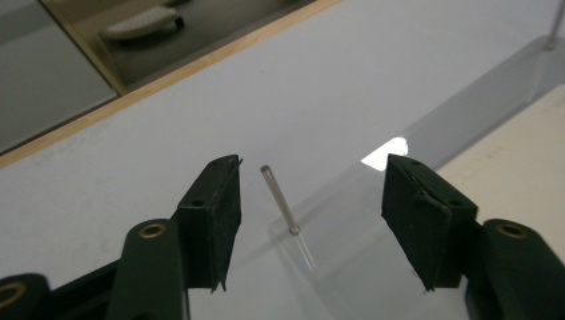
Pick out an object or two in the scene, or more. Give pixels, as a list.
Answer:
- pin (279, 199)

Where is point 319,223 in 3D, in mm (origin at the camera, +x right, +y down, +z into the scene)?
(27, 47, 216)

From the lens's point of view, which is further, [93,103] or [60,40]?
[93,103]

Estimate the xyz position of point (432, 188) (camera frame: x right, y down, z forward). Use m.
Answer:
(0.040, 0.008, 0.078)

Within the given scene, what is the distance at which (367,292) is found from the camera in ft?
0.602

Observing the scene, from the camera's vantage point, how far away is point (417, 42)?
318 mm

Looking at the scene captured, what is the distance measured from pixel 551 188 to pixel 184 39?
169.5 centimetres

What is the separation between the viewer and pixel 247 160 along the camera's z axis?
261mm

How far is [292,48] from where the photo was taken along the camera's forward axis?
348mm

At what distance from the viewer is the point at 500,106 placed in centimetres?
25.1

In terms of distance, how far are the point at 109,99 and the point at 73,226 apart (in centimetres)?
122.3

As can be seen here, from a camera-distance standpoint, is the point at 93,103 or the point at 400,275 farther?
the point at 93,103

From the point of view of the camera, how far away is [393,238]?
20.1 centimetres

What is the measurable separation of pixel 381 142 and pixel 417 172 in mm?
169

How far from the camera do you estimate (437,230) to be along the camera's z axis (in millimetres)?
73

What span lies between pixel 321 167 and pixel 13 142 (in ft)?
4.688

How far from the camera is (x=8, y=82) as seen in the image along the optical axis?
1024 mm

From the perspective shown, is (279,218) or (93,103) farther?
(93,103)
